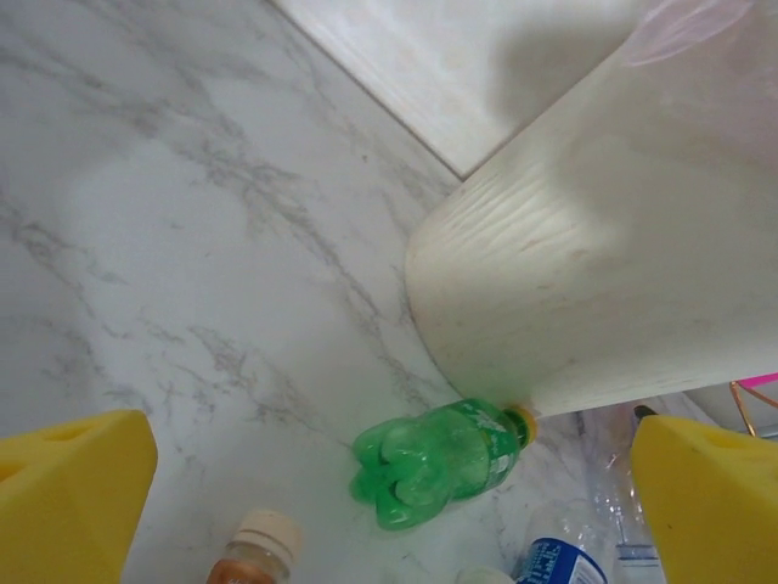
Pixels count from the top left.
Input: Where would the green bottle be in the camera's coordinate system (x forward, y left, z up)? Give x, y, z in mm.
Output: (274, -31, -100)
